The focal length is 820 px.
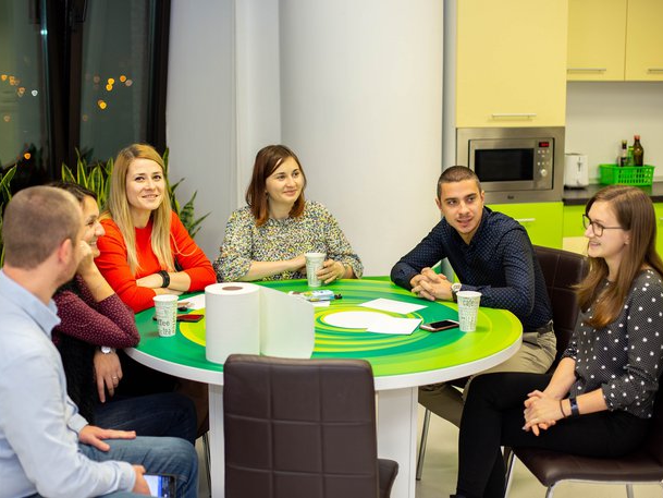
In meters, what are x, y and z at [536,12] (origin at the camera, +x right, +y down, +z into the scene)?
(1.14, -1.32, 4.57)

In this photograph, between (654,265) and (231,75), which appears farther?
(231,75)

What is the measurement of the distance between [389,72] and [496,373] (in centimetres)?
218

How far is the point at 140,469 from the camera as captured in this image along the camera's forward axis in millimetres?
1951

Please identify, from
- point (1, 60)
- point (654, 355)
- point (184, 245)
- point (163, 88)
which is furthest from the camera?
point (163, 88)

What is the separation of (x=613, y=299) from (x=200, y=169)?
3.19m

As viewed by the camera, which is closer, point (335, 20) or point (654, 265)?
point (654, 265)

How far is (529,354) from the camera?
9.69ft

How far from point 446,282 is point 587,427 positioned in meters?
0.77

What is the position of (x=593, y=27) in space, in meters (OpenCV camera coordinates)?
(1.59, -1.34, 4.97)

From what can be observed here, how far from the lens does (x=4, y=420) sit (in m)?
1.65

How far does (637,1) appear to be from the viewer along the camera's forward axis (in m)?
5.03

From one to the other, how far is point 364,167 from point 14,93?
1.89 m

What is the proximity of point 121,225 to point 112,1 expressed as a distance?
2.13 metres

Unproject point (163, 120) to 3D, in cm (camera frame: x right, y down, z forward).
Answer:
(-102, -78, 497)

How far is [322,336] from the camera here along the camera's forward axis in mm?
2508

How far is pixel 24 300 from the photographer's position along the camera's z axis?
5.61ft

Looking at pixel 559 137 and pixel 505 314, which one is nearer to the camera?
pixel 505 314

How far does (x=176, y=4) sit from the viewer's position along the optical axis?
492 cm

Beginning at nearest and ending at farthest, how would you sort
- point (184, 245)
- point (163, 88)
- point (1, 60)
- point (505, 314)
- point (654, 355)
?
1. point (654, 355)
2. point (505, 314)
3. point (184, 245)
4. point (1, 60)
5. point (163, 88)

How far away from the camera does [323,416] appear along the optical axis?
1.89m

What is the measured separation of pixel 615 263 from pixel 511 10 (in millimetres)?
2521

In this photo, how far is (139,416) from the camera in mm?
2594
